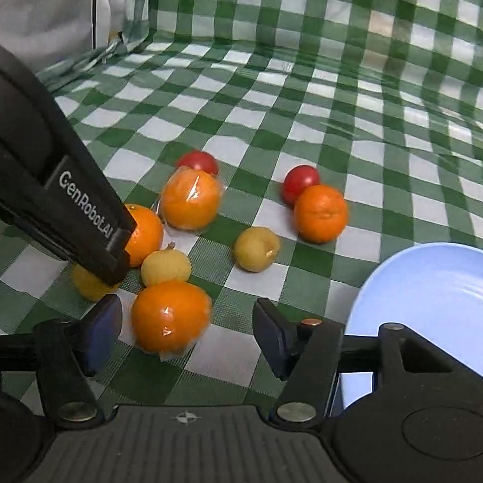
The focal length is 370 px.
the depth move for the small yellow-brown fruit at pixel (255, 250) to reach the green checked cloth at pixel (390, 37), relative to the camera, is farther
For the blue plate at pixel (457, 295) versus the green checked cloth at pixel (390, 37) in the camera frame, the vertical direction is down.
toward the blue plate at pixel (457, 295), the camera-relative depth direction for the green checked cloth at pixel (390, 37): closer
Since the blue plate at pixel (457, 295) won't move, the small yellow-brown fruit at pixel (255, 250) must go to the right in the image to meet it.
Taking the green checked cloth at pixel (390, 37) as reference, the small yellow-brown fruit at pixel (255, 250) appears on the left side in the photo.
Vertical direction of the small yellow-brown fruit at pixel (255, 250) from the green checked cloth at pixel (390, 37) in the frame: down
